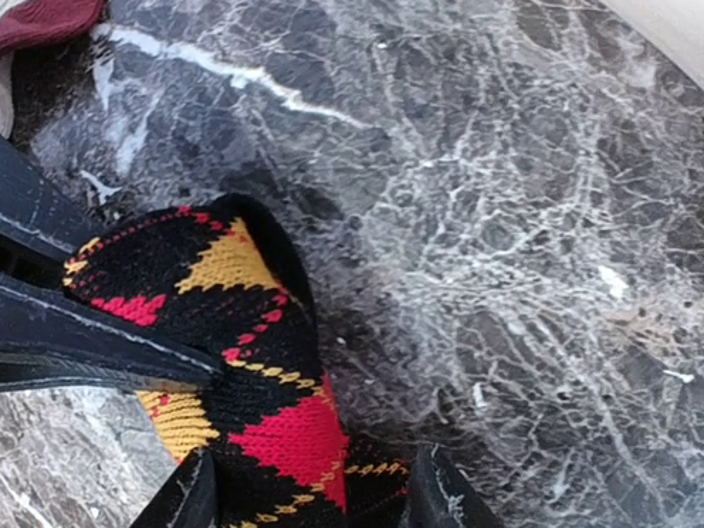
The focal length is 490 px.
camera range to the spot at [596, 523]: 3.9 in
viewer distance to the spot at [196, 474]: 3.2 in
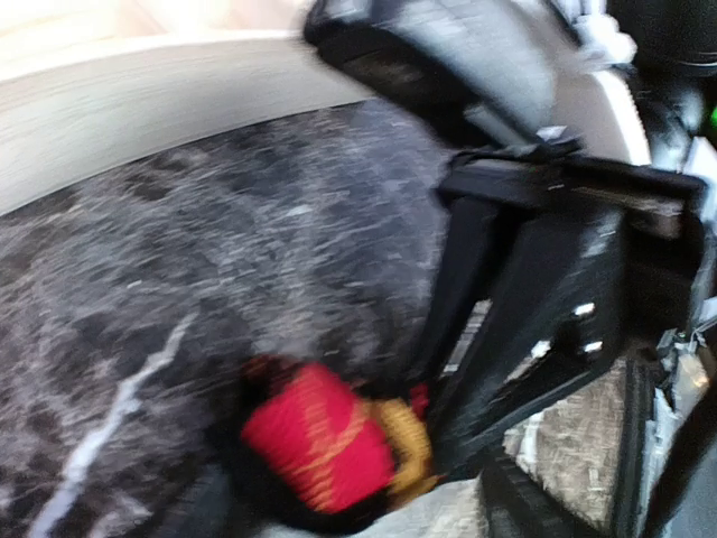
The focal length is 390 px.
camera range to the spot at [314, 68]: 6.9 in
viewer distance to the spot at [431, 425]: 3.8 in
